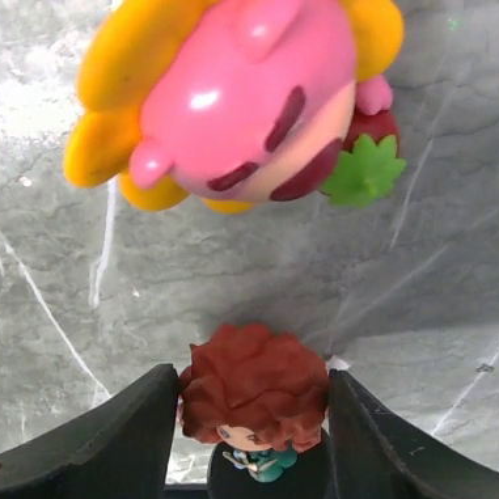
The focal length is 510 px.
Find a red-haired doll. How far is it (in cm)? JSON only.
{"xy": [253, 383], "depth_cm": 13.4}
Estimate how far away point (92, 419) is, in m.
0.100
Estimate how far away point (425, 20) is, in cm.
10.6
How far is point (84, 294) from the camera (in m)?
0.161
